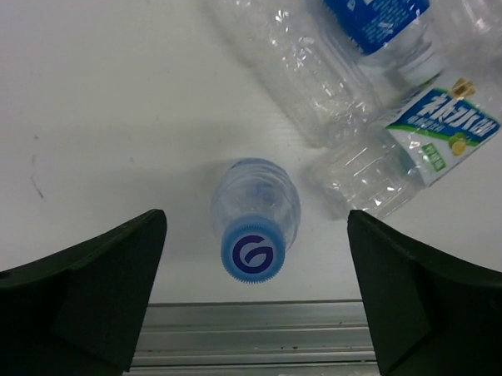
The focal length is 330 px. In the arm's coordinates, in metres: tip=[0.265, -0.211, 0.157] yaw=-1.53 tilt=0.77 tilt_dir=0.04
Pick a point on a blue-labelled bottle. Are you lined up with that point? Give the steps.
Blue-labelled bottle: at (381, 12)
Where the gripper would land, going straight down: (255, 216)
Offset right in the image ≈ 0.089 m
Offset up in the image ≈ 0.128 m
Image right, in the arm's axes = (cos(yaw), sin(yaw)) = (cos(-1.53), sin(-1.53)) = (0.041, -0.999)
Image up, in the arm's axes = (-sin(yaw), cos(yaw)) = (0.999, 0.041)
Move = offset right × image right + offset up × image up = 0.089 × (0.041, -0.999) + 0.128 × (0.999, 0.041) = (0.132, -0.084) m
New position = tip + move = (0.265, -0.211) + (0.132, -0.084) = (0.397, -0.295) m
Length of the move = √(0.132² + (-0.084)²) = 0.156 m
Lined up (within 0.02 m)? 0.156 ≥ 0.02, so no
